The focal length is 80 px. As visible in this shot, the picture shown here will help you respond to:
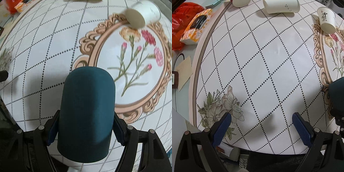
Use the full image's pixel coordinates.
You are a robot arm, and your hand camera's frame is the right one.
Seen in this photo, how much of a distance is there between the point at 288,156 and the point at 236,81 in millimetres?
266

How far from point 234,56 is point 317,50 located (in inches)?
8.42

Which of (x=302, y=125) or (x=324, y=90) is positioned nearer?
(x=302, y=125)

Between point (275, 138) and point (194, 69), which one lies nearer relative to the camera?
point (275, 138)

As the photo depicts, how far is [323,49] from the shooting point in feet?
0.505

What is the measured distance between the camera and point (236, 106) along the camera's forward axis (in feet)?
0.588

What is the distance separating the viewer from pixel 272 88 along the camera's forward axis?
0.170 m

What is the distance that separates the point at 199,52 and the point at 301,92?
1.017 ft

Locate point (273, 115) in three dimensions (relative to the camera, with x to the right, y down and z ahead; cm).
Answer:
(3.3, 6.6, 17.0)

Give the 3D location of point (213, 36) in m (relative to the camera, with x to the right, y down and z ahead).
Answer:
(-0.137, -0.151, 0.189)

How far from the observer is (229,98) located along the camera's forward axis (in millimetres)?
182

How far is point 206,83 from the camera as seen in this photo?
0.190 metres

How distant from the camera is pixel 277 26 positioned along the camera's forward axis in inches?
6.61

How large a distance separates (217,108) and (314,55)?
0.282 m

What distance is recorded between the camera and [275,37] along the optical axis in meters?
0.169

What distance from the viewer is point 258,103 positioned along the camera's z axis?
0.174 meters
